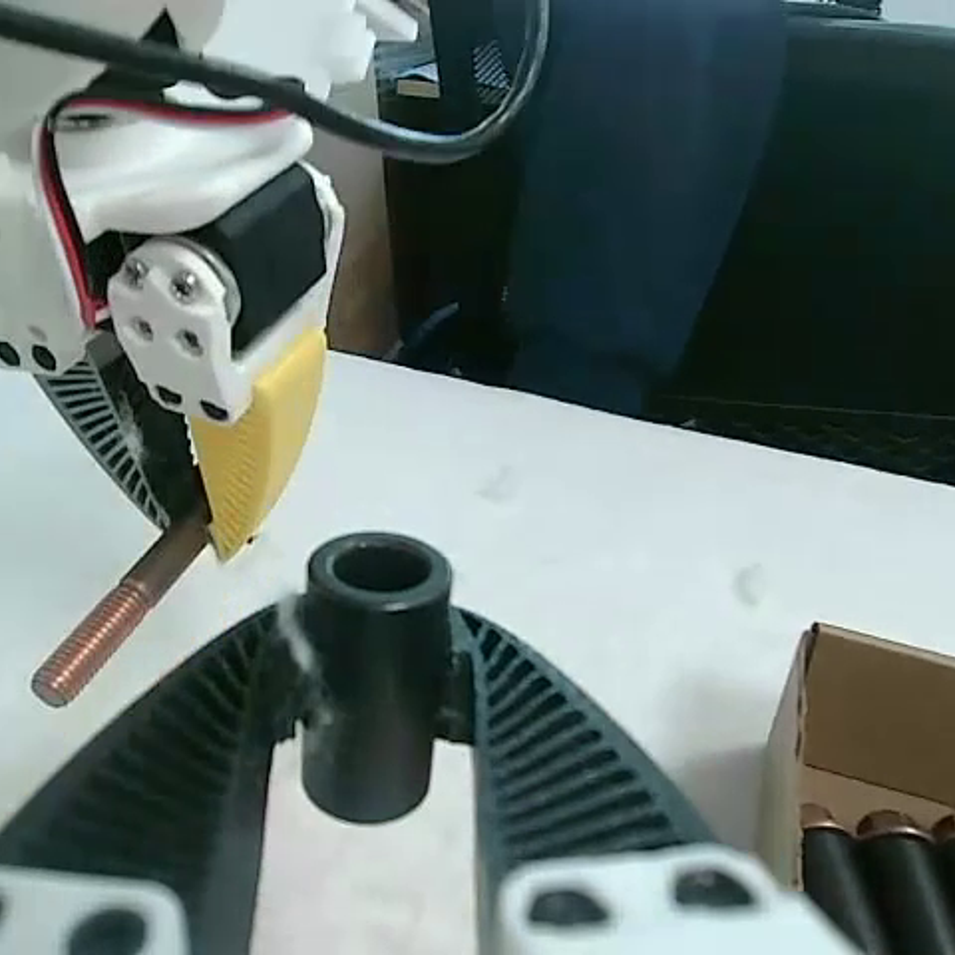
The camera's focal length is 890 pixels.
1. Whats the length of the black sleeve at (x=375, y=687)
Roughly is fine.
Best guess, 4cm.
2. Could you tell me the width of the black sleeve at (x=375, y=687)? Roughly is fine.
Around 2cm across.
3. Tell me the distance from the viewpoint to the black sleeve at (x=375, y=687). Roughly is fine.
12cm.
